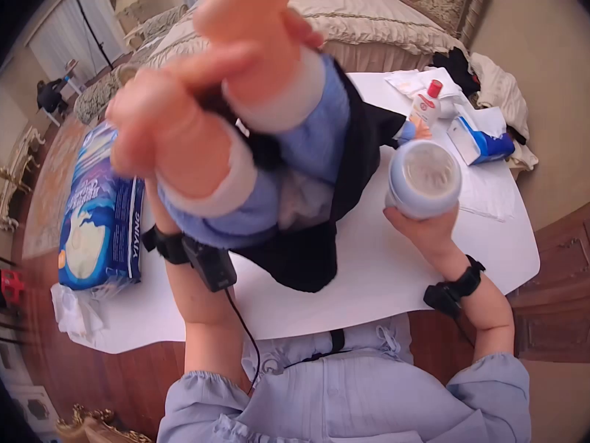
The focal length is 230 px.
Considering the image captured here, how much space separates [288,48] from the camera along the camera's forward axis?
2.99 inches

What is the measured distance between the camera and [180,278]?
8.12 inches

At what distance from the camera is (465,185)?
1.155 feet

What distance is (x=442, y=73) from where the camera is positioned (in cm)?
36.9

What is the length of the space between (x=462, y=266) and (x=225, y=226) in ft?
0.970

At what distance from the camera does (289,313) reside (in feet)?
1.006

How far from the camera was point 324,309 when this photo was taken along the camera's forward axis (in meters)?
0.298

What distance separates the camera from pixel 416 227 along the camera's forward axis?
228mm

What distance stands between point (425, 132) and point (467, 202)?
0.540 ft

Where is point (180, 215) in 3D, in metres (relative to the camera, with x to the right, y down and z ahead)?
(-0.063, -0.004, 0.113)

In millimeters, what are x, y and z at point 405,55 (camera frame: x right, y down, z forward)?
(609, -960, 911)

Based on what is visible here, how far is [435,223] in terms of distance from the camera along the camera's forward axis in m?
0.223

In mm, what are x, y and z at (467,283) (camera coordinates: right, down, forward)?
(241, 89, 242)

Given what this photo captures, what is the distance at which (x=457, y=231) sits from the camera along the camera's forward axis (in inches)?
13.44

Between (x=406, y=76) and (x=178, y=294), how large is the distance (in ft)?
2.107
